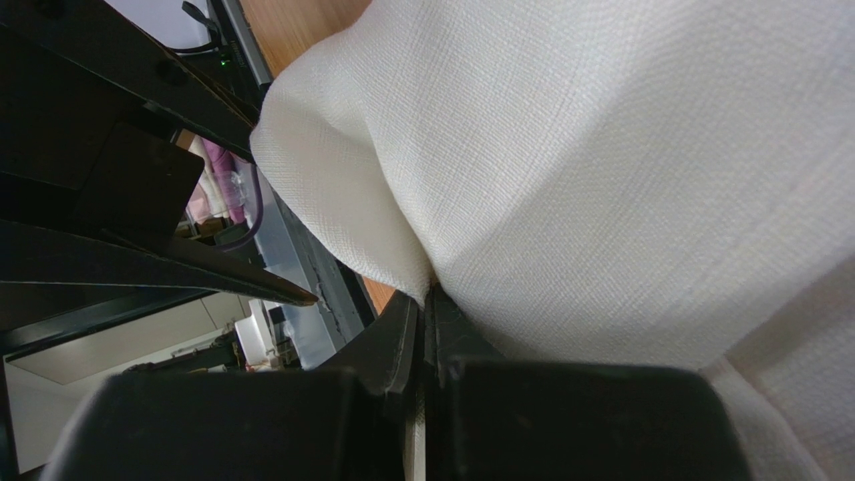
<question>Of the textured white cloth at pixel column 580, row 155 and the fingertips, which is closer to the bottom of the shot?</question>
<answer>The fingertips</answer>
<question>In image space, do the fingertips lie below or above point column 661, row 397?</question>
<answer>Above</answer>
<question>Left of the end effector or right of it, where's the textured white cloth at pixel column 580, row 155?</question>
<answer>Right</answer>
